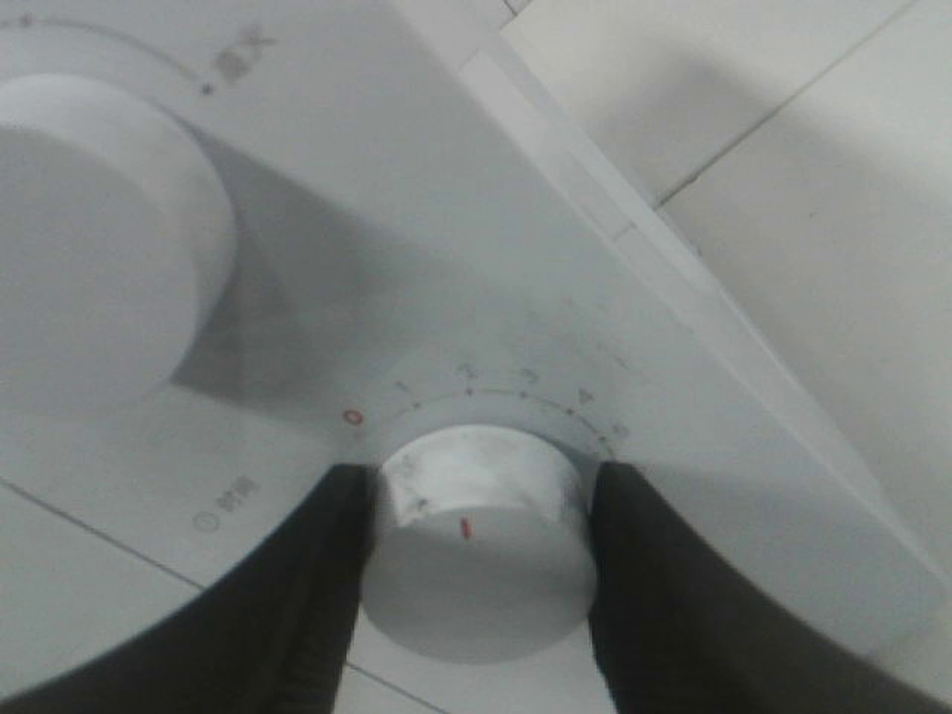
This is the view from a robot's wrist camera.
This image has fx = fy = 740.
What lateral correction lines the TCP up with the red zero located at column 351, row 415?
Around 1.9 cm left.

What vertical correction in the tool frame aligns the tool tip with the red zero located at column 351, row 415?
It's 1.9 cm up.

